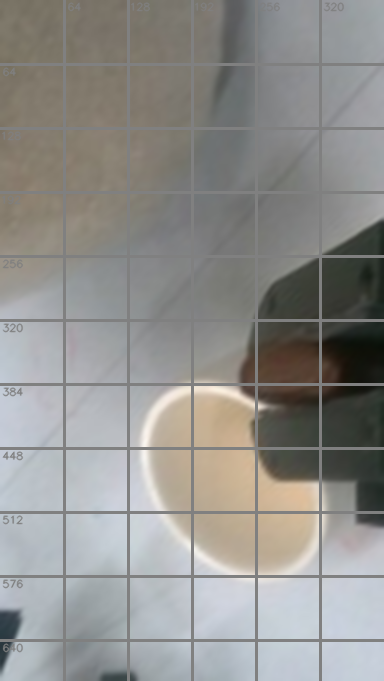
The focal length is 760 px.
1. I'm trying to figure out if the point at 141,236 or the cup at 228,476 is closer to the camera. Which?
cup at 228,476
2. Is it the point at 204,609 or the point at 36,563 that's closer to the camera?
point at 204,609
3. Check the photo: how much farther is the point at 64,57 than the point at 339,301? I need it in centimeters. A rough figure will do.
9
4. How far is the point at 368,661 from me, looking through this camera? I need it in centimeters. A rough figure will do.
30
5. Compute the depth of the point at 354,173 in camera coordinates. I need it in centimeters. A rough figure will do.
24
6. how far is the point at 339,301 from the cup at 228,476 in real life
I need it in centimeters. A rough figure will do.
17
